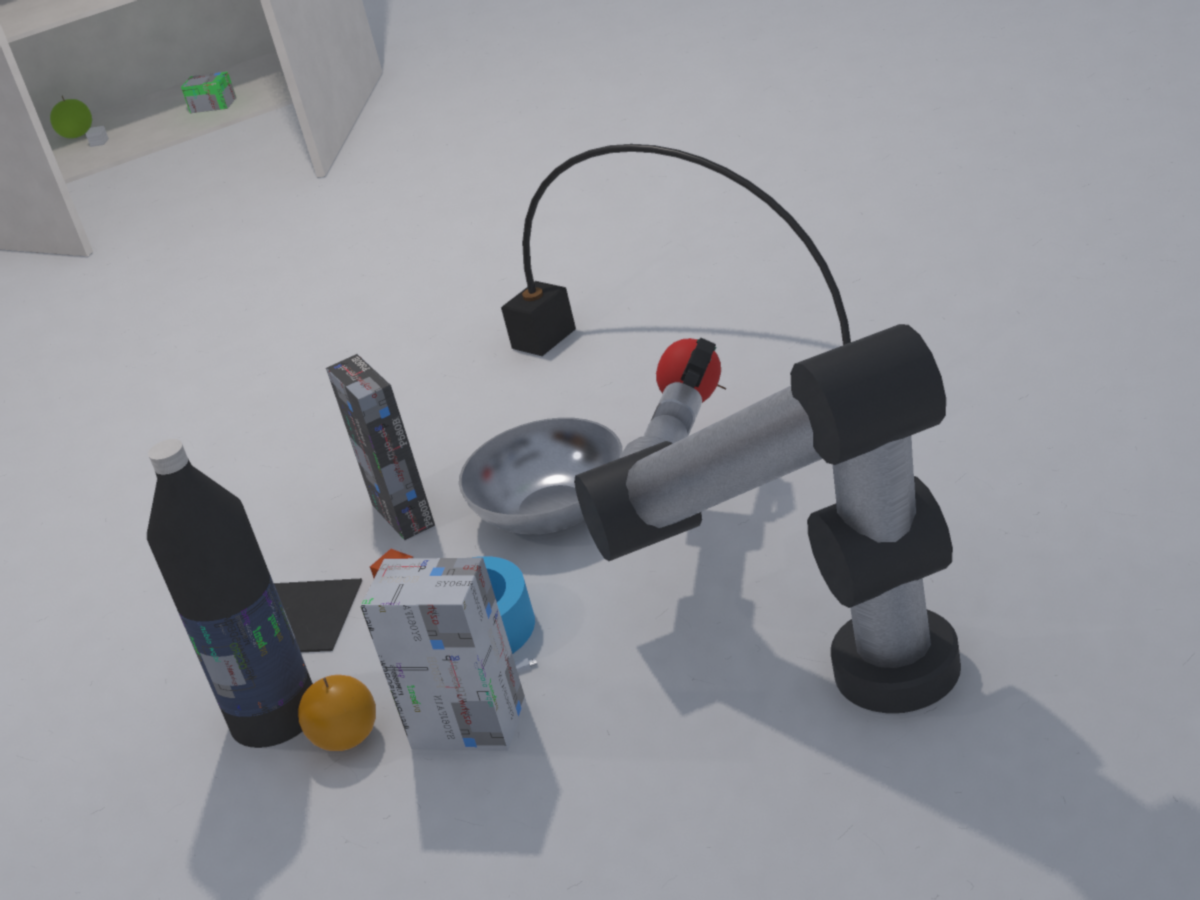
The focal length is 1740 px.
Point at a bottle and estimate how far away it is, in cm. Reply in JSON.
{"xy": [226, 600], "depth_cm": 152.5}
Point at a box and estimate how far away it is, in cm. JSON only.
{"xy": [381, 445], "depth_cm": 178.6}
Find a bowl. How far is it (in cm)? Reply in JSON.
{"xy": [535, 473], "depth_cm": 188.5}
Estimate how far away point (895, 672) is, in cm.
148.1
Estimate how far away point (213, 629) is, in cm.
154.0
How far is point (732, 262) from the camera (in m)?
2.211
